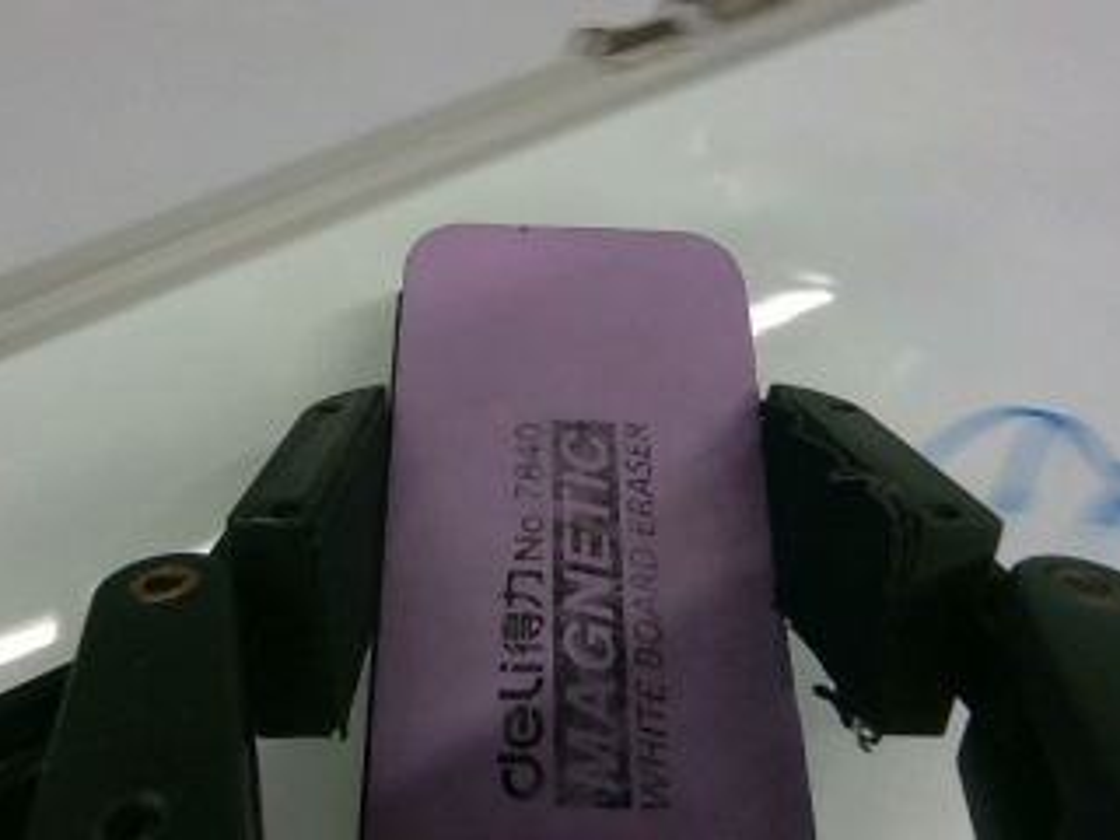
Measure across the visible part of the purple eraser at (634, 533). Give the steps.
Real size ≈ 4.3 cm
Endpoints: (390, 533), (768, 533)
Apparent size = 768 - 390 = 378 px
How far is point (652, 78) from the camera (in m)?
0.161
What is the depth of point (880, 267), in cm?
14.3
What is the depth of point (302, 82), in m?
0.177
